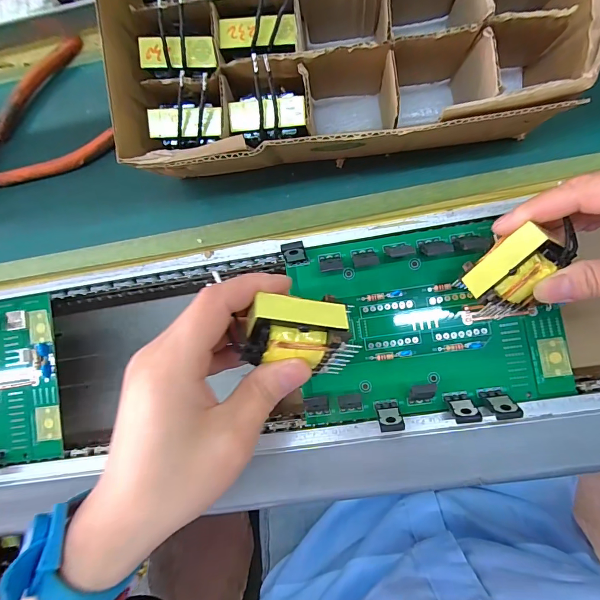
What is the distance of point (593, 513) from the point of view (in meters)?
0.670

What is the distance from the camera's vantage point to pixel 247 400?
0.174 metres

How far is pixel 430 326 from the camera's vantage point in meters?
0.260

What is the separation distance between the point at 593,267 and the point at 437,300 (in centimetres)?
8.9

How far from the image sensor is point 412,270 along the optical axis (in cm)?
26.4

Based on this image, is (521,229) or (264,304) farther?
(521,229)

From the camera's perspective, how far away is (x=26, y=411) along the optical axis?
287 mm

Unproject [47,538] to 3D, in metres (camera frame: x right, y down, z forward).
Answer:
(-0.113, 0.107, 0.169)

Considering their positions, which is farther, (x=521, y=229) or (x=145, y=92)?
(x=145, y=92)

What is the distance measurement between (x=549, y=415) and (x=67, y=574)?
0.274 m

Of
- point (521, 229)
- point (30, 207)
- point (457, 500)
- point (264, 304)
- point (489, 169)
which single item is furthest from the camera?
point (457, 500)

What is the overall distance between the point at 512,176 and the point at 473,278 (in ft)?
0.273

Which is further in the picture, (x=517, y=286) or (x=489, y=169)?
(x=489, y=169)

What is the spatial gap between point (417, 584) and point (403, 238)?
0.224 m

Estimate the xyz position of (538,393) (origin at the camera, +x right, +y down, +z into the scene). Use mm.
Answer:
(157, 62, 248)

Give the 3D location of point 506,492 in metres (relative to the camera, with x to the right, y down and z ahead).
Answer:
(0.202, 0.188, 0.369)

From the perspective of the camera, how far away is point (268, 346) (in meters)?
0.182

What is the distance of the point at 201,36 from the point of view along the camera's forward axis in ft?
0.703

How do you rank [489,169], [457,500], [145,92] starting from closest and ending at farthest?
[145,92], [489,169], [457,500]

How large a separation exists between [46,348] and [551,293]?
13.41 inches

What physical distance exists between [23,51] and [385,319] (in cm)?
36.5

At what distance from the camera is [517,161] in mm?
257

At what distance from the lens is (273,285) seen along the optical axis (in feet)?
0.608
